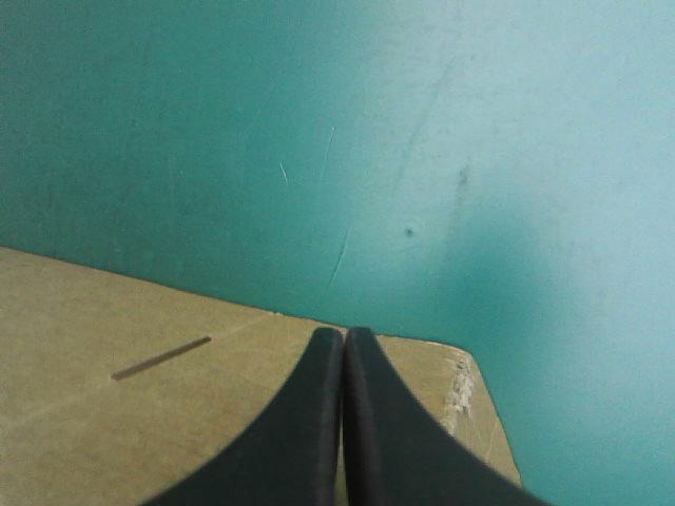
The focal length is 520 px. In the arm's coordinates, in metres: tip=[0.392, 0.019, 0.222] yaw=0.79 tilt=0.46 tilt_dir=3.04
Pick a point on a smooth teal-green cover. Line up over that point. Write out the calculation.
Smooth teal-green cover: pixel (427, 169)
Spot straight below the gripper: (424, 290)
Offset right in the picture ≈ 0.000 m
Offset up in the picture ≈ 0.061 m
Picture right, in the arm's axes = (cos(yaw), sin(yaw)) = (cos(0.79), sin(0.79)) = (0.704, 0.710)
Picture up, in the arm's axes = (-sin(yaw), cos(yaw)) = (-0.710, 0.704)
Move = offset right × picture right + offset up × picture up = 0.000 × (0.704, 0.710) + 0.061 × (-0.710, 0.704) = (-0.043, 0.043) m
New position = tip + move = (0.392, 0.019) + (-0.043, 0.043) = (0.349, 0.062) m
Distance to move = √((-0.043)² + 0.043²) = 0.061 m
Lined up before the move (within 0.02 m)? 0.061 ≥ 0.02, so no
